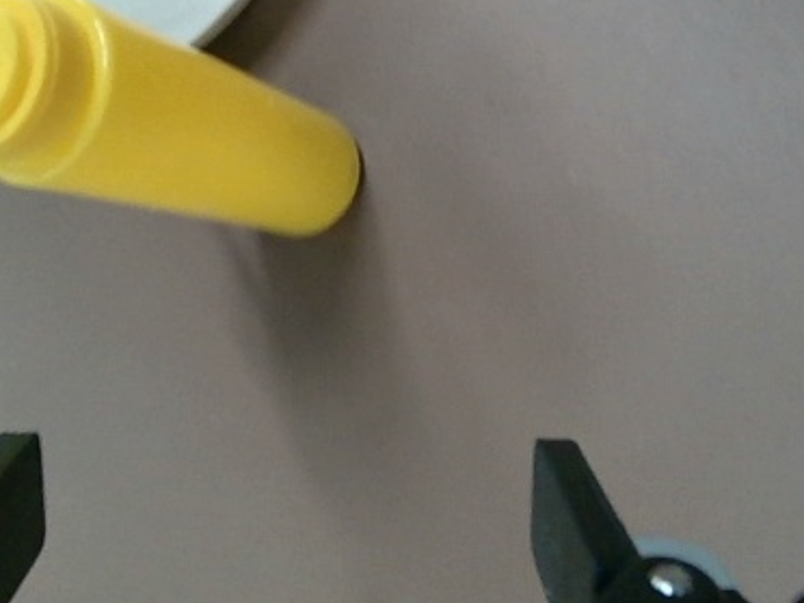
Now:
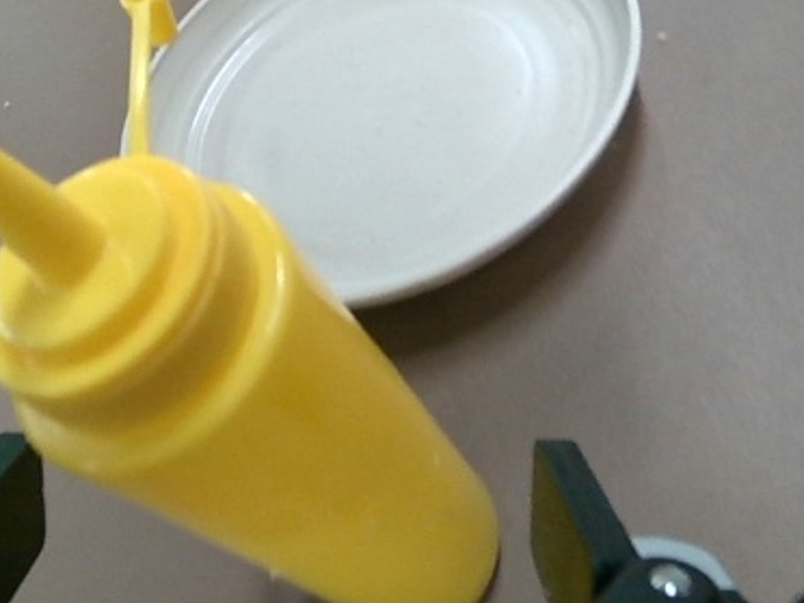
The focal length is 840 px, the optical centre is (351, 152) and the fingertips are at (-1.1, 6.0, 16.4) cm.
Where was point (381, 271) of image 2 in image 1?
[205, 17]
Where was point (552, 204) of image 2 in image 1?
out of view
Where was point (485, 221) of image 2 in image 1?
out of view
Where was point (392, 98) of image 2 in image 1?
out of view
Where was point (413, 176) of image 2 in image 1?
out of view
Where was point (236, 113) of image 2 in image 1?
out of view
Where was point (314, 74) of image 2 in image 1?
out of view
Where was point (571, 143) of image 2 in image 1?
out of view
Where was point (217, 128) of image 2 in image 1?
out of view
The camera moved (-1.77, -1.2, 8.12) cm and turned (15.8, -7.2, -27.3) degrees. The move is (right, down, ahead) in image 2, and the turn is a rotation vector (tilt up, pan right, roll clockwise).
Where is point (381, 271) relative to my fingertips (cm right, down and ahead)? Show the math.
In image 1: (205, 17)
Lens distortion: small
Without the rotation = (205, 17) rotated by (-15.8, 7.2, 27.3) degrees = (332, 216)
Shift in y = 216 - 271 = -55 px
Pixels from centre = 216 - 152 = 64 px
Depth = (focal length * move down - pixels from centre * move ahead) / shift = (840 * (-1.2) - 64 * 8.12) / (-55) = (-1008 - 519.68) / (-55) = -1527.68 / (-55) = 27.8 cm
Right of the camera = (x - centre x) * depth / focal length = (381 - 351) * 27.8 / 840 = 1.0 cm
Down from the camera = (y - centre y) * depth / focal length = (271 - 152) * 27.8 / 840 = 3.9 cm
From the fingertips = (right, down, depth) - fingertips = (1.0, 3.9, 27.8) - (-1.1, 6.0, 16.4) = (2.1, -2.1, 11.4) cm
Would the fingertips close on that exact spot? no
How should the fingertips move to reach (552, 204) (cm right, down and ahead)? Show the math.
In image 1: out of view, so can't triangulate
Estimated depth: about 24.2 cm
Right of the camera = (x - centre x) * depth / focal length = (552 - 351) * 24.2 / 840 = 5.8 cm
Down from the camera = (y - centre y) * depth / focal length = (204 - 152) * 24.2 / 840 = 1.5 cm
From the fingertips = (right, down, depth) - fingertips = (5.8, 1.5, 24.2) - (-1.1, 6.0, 16.4) = (6.9, -4.5, 7.8) cm
Would the fingertips close on that exact spot? no
